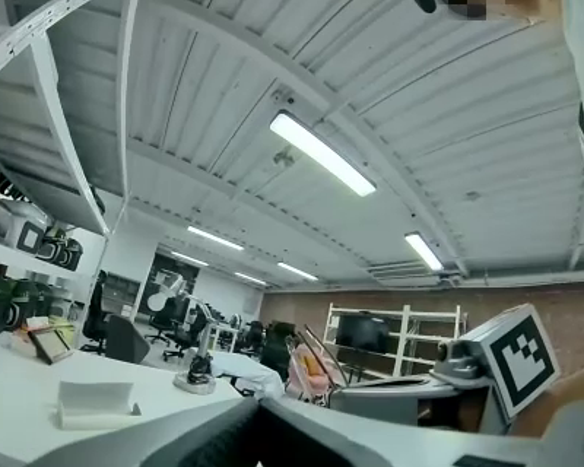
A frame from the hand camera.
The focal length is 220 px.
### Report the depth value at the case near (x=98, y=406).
24.2 cm

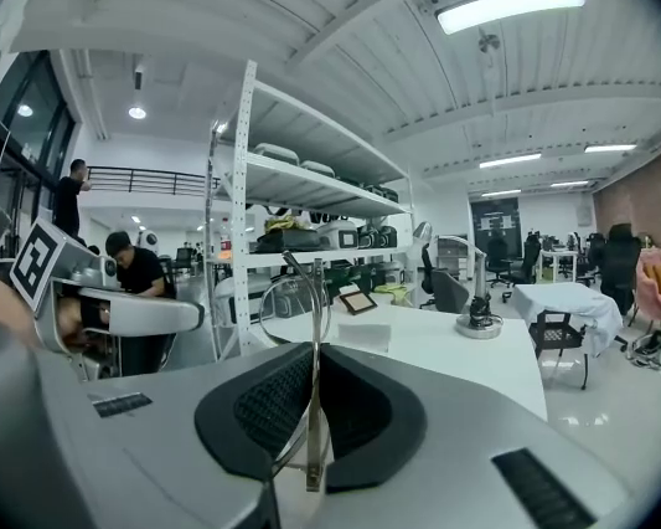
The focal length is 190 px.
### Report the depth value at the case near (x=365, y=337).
52.1 cm

